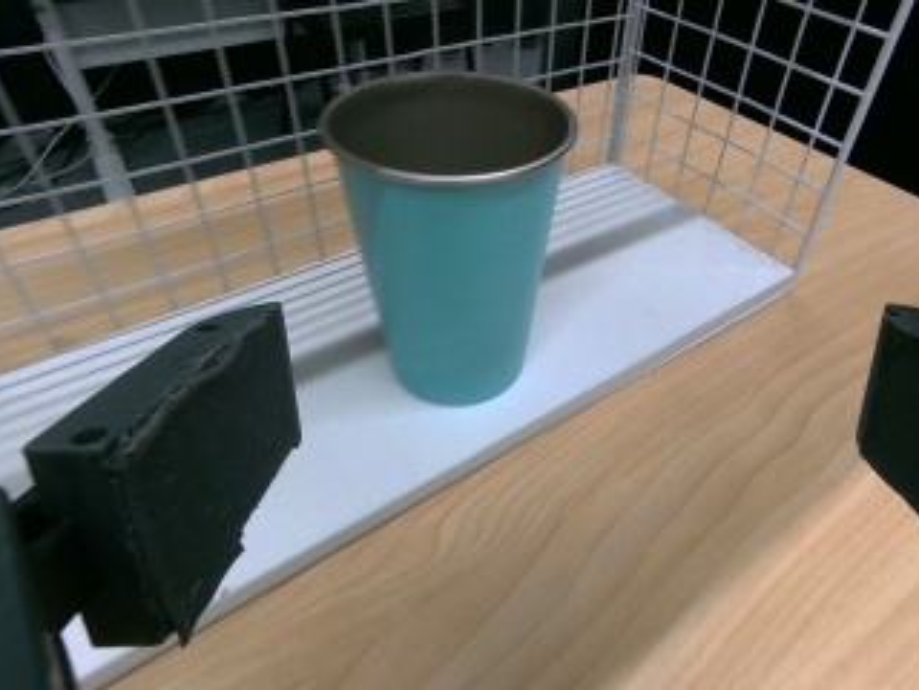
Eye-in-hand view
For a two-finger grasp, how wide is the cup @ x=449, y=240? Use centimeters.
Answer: 6.8
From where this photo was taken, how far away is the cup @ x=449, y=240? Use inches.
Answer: 7.9
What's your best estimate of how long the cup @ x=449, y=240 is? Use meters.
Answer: 0.124
